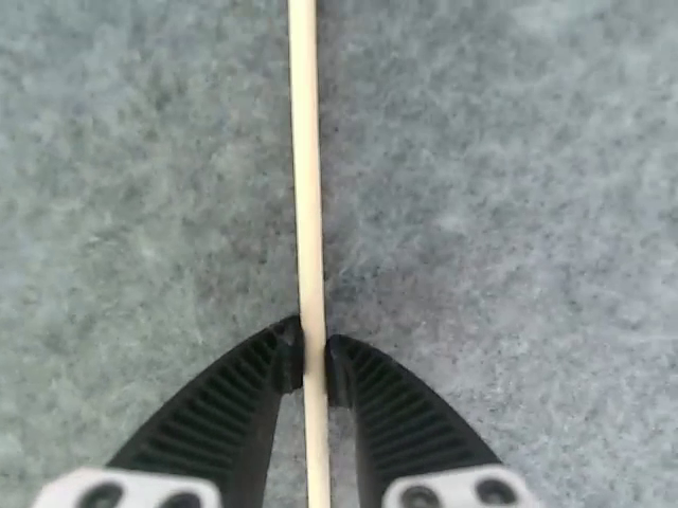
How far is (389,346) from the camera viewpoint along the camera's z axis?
14.8cm

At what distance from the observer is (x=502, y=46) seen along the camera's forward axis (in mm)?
129

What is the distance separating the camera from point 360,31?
5.07 inches

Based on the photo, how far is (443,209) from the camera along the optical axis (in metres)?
0.139

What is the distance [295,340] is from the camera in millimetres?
121

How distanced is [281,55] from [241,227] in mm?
49

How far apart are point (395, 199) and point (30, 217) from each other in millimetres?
106

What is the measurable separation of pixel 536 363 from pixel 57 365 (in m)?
0.147

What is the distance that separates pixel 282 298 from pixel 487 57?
89 millimetres

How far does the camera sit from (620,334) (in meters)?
0.145

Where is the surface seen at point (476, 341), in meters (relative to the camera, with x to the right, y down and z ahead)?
(0.043, 0.028, 0.147)

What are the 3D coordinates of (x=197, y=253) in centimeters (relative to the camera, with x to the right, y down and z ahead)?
(-4.1, 0.1, 14.2)

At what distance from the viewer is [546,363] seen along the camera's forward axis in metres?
0.148

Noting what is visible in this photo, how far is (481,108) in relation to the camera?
132 millimetres
